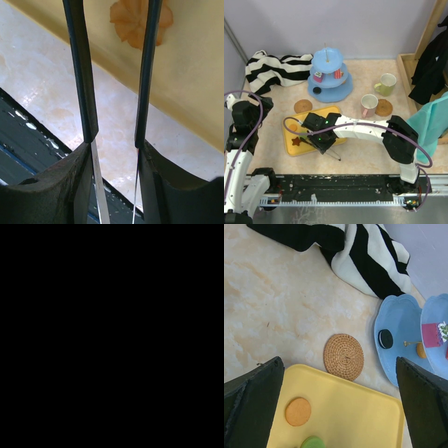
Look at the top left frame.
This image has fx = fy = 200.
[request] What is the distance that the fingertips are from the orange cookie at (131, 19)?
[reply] 0.084 m
